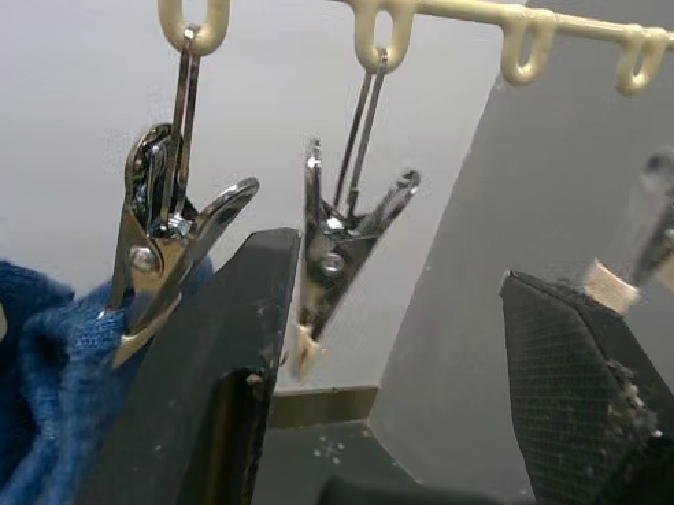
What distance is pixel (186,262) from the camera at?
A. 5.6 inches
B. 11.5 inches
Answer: A. 5.6 inches
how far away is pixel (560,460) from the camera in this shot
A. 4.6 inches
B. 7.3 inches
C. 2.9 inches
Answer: C. 2.9 inches
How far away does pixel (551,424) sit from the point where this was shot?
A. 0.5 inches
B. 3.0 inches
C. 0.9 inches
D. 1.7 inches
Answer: B. 3.0 inches
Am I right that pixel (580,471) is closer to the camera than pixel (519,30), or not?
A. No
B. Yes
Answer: B. Yes
